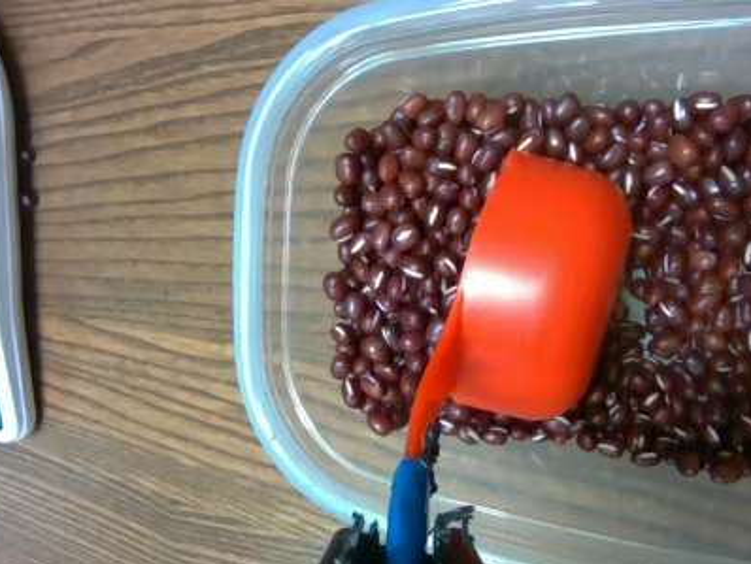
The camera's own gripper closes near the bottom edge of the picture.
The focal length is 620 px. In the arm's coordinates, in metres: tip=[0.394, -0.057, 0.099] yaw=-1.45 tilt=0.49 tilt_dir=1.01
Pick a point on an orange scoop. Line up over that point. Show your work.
Orange scoop: pixel (516, 351)
Where the gripper would land: (533, 431)
Gap right in the picture ≈ 0.003 m
Gap up in the picture ≈ 0.027 m
Picture right, in the arm's axes = (cos(yaw), sin(yaw)) = (cos(-1.45), sin(-1.45)) = (0.121, -0.993)
Picture up, in the arm's axes = (-sin(yaw), cos(yaw)) = (0.993, 0.121)
Move = gap right × picture right + gap up × picture up = 0.003 × (0.121, -0.993) + 0.027 × (0.993, 0.121) = (0.027, 0.000) m
New position = tip + move = (0.394, -0.057) + (0.027, 0.000) = (0.421, -0.057) m
Distance to move = √(0.027² + 0.000²) = 0.027 m
Lined up before the move (within 0.02 m)? 0.027 ≥ 0.02, so no
